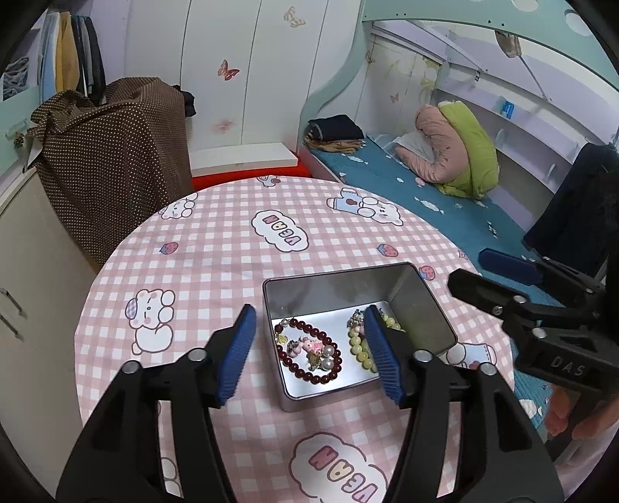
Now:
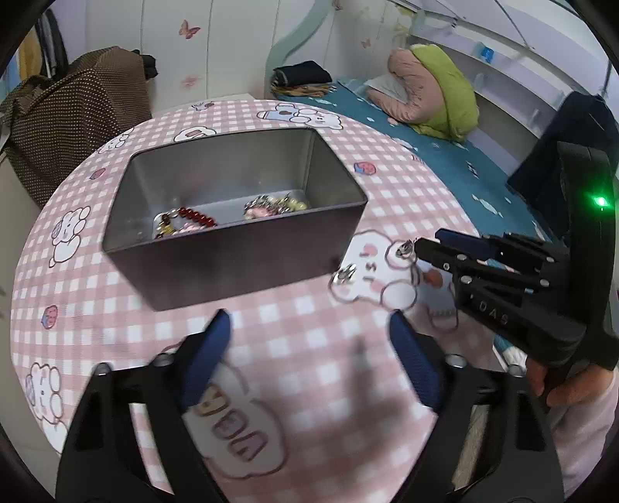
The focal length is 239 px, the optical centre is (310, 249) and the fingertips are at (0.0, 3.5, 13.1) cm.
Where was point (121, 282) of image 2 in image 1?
[243, 387]
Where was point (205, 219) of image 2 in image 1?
[318, 333]
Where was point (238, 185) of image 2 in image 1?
[338, 300]
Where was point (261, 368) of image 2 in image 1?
[373, 445]
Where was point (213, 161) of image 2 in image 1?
[323, 286]
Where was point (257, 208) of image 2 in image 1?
[359, 326]
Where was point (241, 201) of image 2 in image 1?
[342, 314]
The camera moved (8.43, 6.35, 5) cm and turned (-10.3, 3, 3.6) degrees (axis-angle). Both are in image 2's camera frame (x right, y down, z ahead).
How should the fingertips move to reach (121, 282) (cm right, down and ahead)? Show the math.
Same point in image 1: (243, 387)
Lens distortion: too large to triangulate
Depth ≈ 13.9 cm
Right of the camera ≈ -14.5 cm
Down from the camera ≈ 2.6 cm
Offset = (right, down, depth) - fingertips = (-14.5, 2.6, 13.9) - (0.0, 3.5, 13.1) = (-14.5, -0.9, 0.8) cm
Would closing now pinch that exact spot? no
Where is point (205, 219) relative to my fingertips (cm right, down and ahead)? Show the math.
Same point in image 1: (318, 333)
Lens distortion: too large to triangulate
Depth ≈ 17.9 cm
Right of the camera ≈ -8.5 cm
Down from the camera ≈ -2.4 cm
Offset = (right, down, depth) - fingertips = (-8.5, -2.4, 17.9) - (0.0, 3.5, 13.1) = (-8.5, -5.9, 4.8) cm
Would closing now pinch that exact spot? no
